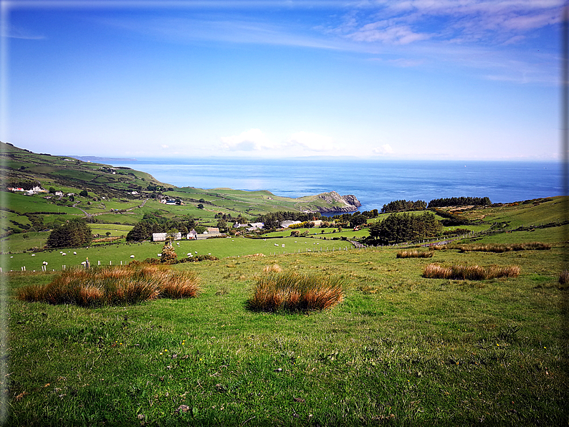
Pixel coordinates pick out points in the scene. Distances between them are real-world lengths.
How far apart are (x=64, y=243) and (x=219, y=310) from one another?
6794 centimetres

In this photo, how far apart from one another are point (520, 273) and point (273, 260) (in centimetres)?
1566

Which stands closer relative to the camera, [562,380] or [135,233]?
[562,380]

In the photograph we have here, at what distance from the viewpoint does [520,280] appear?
35.3ft

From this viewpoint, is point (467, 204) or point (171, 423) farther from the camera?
point (467, 204)

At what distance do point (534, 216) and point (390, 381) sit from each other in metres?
47.9

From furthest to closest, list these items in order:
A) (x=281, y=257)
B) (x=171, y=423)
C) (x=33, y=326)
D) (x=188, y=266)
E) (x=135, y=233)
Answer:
(x=135, y=233) → (x=281, y=257) → (x=188, y=266) → (x=33, y=326) → (x=171, y=423)

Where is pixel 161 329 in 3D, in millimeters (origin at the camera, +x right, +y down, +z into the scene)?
(-2568, 2418, 5887)

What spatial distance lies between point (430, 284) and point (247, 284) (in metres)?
7.17

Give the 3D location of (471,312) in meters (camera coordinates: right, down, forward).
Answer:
(4.85, 2.56, 7.32)

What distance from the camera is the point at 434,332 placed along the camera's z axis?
5945 millimetres

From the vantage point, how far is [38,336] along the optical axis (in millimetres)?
4926

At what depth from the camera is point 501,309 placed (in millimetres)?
7516

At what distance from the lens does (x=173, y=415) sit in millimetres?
3369

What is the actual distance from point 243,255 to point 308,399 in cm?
3171

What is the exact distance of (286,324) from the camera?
21.5ft

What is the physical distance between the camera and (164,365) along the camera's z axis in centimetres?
440

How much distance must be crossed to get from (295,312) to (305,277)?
150 cm

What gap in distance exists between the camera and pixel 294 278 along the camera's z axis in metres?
8.42

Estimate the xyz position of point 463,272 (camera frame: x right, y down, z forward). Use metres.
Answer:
(7.55, 2.50, 11.90)

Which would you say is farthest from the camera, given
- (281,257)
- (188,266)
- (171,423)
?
(281,257)

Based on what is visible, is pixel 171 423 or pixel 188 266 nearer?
pixel 171 423

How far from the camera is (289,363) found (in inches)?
179
